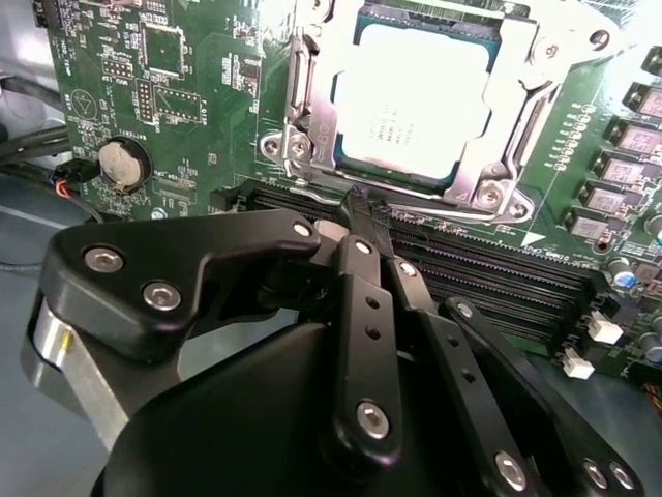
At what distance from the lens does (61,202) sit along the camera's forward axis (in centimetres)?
21.6

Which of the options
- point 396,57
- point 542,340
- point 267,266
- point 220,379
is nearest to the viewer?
point 220,379

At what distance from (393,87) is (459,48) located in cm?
2.2

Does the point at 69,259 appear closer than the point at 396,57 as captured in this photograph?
Yes

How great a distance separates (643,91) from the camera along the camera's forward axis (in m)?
0.116

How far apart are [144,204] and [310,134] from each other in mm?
94

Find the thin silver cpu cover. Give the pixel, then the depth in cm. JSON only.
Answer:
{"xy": [533, 79], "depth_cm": 12.0}

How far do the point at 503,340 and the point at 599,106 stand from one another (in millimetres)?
77

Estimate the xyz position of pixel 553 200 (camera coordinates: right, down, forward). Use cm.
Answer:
(7.8, -1.6, 14.1)

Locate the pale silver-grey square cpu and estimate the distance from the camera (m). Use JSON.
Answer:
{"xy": [413, 99], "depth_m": 0.129}

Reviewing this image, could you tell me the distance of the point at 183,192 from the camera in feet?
0.592

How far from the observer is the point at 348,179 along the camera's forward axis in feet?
0.498

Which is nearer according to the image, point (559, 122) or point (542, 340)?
point (559, 122)

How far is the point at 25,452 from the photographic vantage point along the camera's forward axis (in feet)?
0.382

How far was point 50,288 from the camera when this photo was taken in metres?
0.068

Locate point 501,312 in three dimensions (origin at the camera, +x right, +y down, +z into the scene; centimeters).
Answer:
(7.0, 2.7, 16.7)

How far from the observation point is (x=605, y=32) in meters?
0.113

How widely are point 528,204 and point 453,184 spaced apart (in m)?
0.028

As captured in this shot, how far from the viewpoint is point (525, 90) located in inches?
4.79
